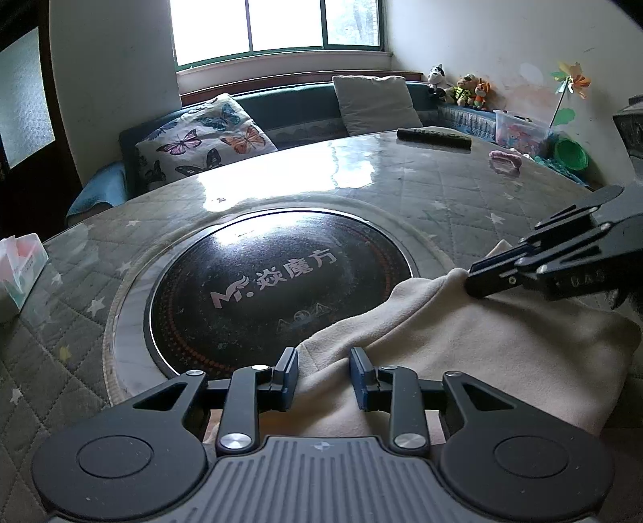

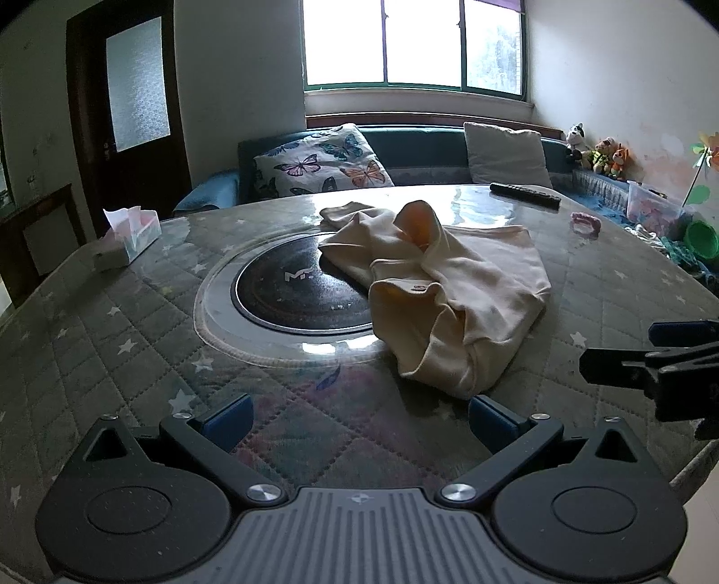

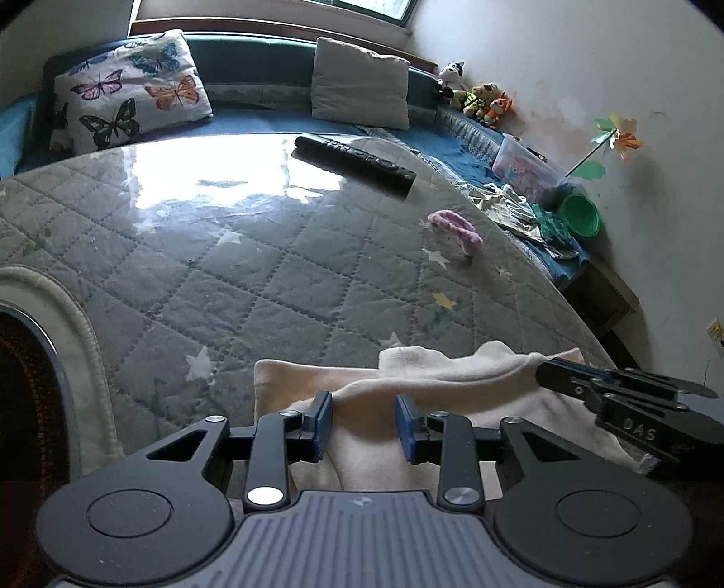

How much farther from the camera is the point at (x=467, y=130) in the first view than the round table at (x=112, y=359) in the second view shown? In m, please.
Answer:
1.568
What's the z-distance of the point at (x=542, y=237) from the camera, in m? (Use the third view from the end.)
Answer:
0.172
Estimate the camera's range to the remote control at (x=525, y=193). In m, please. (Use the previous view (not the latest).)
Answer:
0.631
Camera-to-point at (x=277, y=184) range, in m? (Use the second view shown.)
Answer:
1.512
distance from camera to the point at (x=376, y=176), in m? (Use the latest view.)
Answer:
0.396
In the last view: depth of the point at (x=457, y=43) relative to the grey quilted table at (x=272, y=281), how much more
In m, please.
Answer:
1.496
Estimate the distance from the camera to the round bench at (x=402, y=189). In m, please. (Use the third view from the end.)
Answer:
0.363
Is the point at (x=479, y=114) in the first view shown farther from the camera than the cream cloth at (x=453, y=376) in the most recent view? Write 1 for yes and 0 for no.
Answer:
1
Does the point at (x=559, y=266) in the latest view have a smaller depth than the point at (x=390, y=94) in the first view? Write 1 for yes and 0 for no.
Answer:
1
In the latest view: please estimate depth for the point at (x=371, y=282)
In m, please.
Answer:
0.268
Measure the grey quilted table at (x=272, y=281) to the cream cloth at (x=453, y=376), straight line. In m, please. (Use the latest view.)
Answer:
0.140
